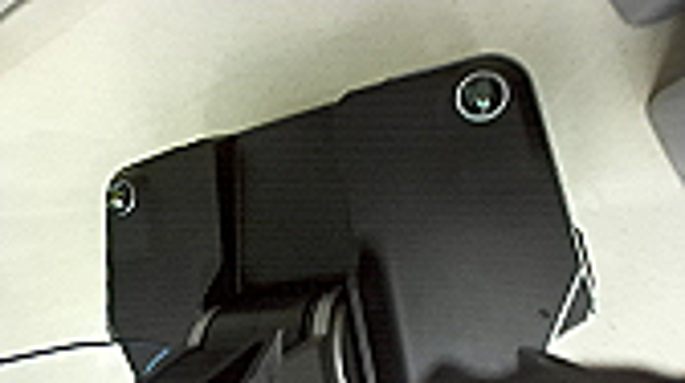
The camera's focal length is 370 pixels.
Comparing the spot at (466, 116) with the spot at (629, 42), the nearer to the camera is the spot at (466, 116).
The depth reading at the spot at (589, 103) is 60.6 centimetres.
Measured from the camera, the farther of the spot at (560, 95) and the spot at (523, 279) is the spot at (560, 95).
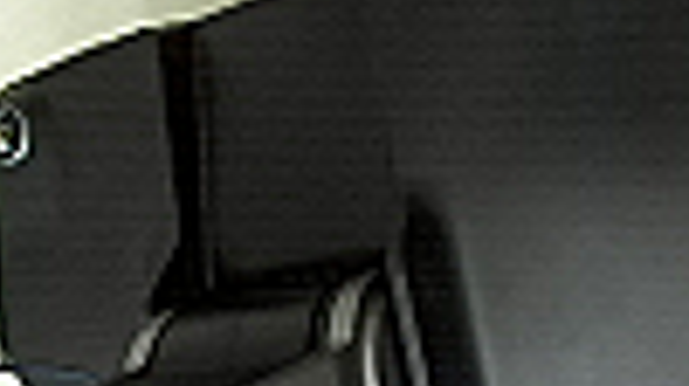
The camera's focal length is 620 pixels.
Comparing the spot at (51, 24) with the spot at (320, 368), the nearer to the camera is the spot at (320, 368).
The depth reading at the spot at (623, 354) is 37.4 centimetres.
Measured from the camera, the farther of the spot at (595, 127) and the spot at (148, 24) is the spot at (148, 24).
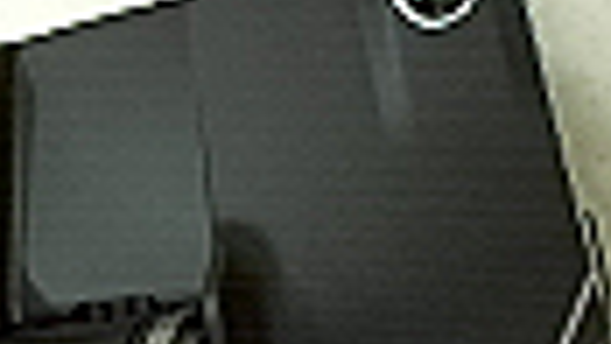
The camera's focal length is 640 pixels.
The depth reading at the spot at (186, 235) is 45.8 centimetres.
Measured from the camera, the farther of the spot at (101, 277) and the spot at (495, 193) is the spot at (101, 277).
